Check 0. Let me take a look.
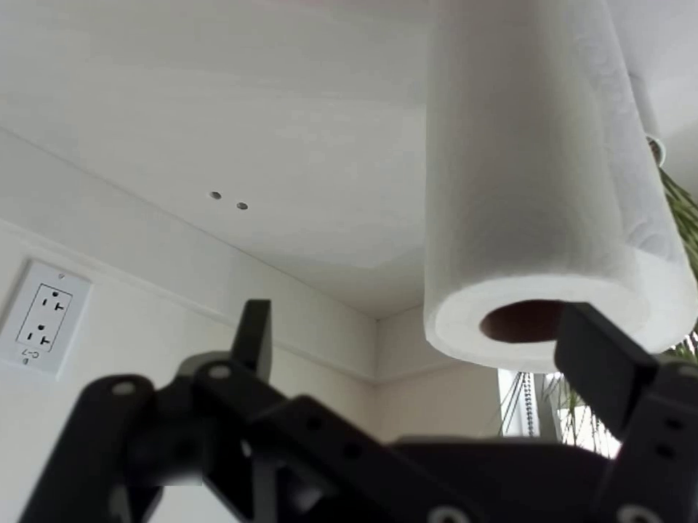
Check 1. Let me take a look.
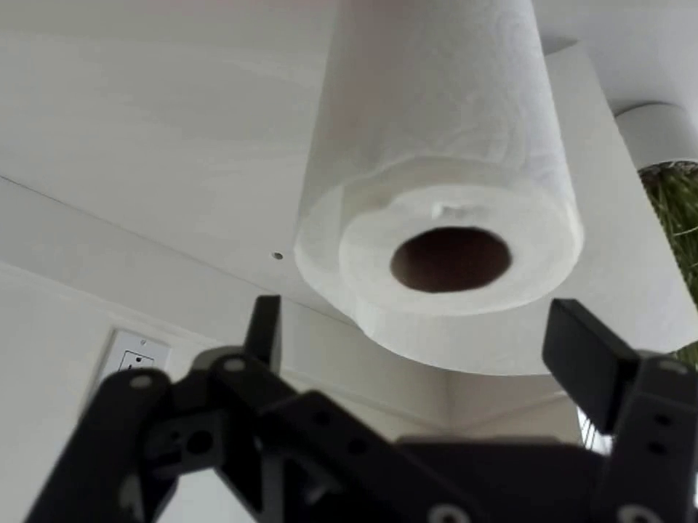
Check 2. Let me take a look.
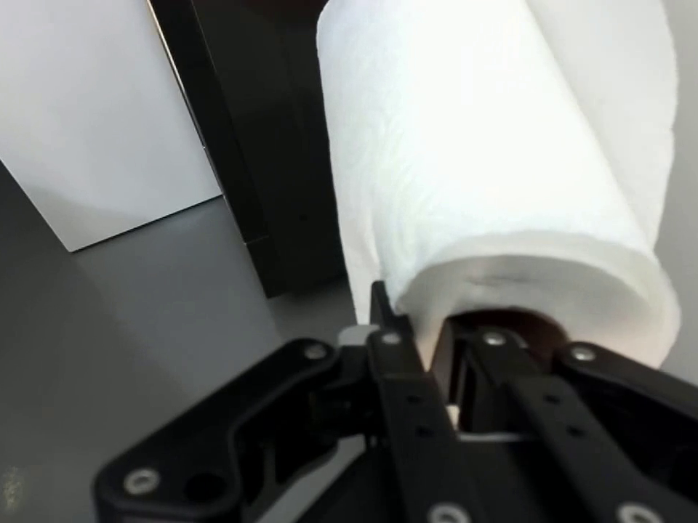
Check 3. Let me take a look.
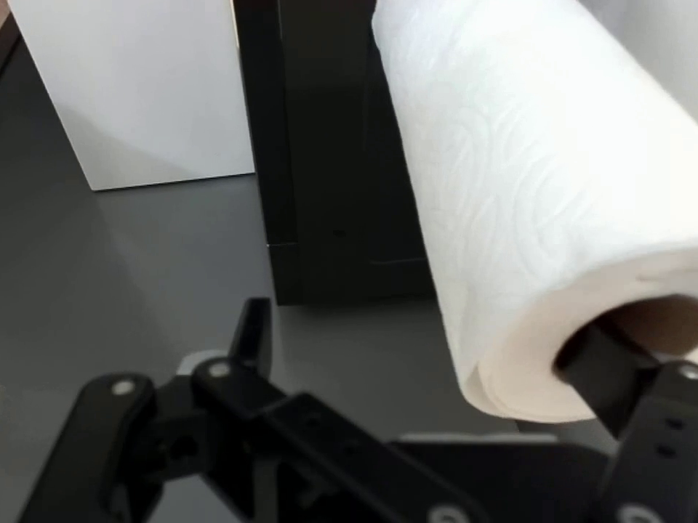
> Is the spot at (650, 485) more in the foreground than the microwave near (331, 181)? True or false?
true
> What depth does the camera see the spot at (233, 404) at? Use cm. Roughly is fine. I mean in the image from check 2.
10 cm
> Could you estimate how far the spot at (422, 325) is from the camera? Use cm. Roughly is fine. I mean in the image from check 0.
81 cm
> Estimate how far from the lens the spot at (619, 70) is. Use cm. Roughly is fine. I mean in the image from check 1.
42 cm
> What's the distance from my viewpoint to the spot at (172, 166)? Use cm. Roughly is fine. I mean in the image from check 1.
55 cm
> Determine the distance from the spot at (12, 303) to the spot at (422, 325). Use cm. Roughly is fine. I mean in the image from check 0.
54 cm
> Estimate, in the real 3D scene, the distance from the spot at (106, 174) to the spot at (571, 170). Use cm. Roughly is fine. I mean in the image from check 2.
75 cm
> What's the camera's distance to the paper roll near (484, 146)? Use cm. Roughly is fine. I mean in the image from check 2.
15 cm
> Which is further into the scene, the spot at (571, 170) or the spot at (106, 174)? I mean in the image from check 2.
the spot at (106, 174)
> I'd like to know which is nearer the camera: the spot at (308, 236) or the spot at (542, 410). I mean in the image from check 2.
the spot at (542, 410)
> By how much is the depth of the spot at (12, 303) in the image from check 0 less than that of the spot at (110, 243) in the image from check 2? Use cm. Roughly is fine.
32 cm
